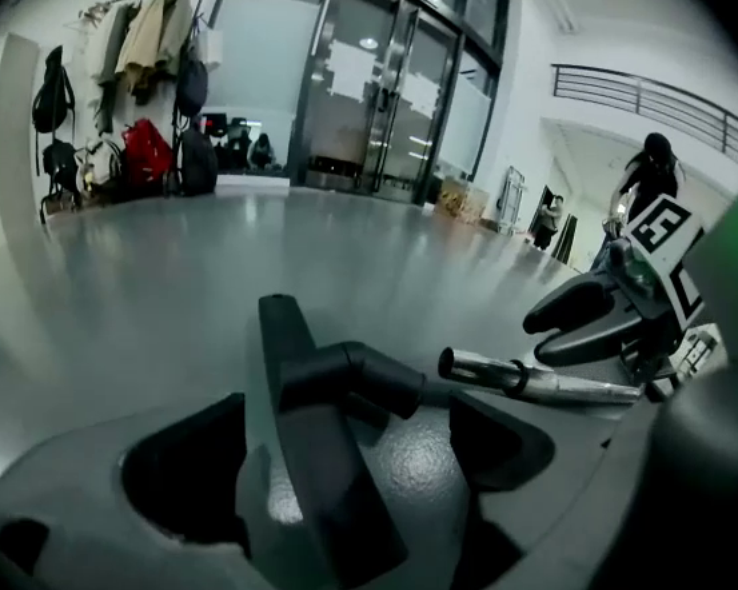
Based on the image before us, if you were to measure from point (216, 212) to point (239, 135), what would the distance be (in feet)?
4.474

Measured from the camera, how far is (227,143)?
1.262 meters

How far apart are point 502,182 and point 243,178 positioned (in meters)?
3.566

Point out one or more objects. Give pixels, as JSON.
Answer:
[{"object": "black plastic T-shaped floor nozzle", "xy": [310, 465]}]

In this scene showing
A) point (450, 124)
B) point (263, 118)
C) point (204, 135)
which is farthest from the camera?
point (450, 124)

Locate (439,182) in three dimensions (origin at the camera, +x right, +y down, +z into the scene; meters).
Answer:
(1.010, -1.573, 2.559)

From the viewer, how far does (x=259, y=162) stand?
1.500 meters

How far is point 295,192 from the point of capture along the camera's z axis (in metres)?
1.393

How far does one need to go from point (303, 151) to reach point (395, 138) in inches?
41.53

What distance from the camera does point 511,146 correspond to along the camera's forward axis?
7.795 feet

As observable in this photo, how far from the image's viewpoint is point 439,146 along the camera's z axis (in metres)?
2.162

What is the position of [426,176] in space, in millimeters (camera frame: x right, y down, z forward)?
(758, -1517, 2355)

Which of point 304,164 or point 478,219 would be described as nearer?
point 304,164

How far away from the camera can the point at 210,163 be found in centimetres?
87.7

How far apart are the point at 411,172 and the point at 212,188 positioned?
2165mm

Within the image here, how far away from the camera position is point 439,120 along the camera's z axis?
78.24 inches

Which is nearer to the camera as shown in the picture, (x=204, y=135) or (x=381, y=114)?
(x=204, y=135)

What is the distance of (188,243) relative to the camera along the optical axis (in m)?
0.376
